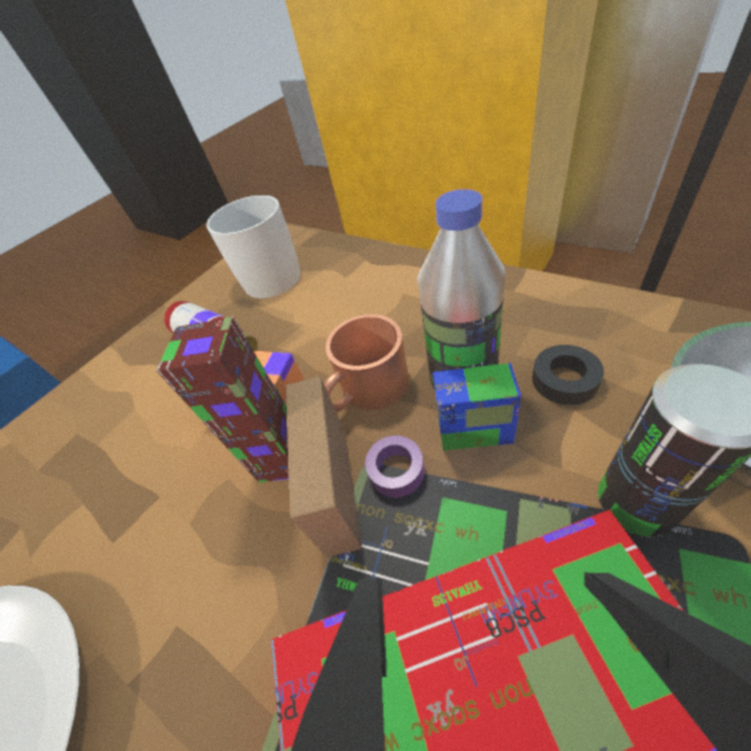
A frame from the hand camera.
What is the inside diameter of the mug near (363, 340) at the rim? 7 centimetres
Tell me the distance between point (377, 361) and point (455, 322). 9 centimetres
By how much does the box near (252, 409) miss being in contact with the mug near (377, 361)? 3 centimetres
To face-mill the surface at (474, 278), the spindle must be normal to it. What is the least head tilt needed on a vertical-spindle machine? 63 deg
